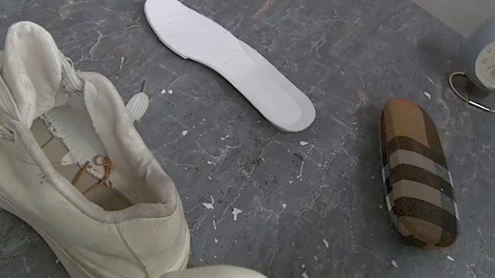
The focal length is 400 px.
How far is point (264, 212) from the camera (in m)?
0.348
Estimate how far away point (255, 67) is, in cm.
45.1
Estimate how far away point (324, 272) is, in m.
0.325
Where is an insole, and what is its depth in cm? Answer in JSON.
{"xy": [196, 38], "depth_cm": 46.8}
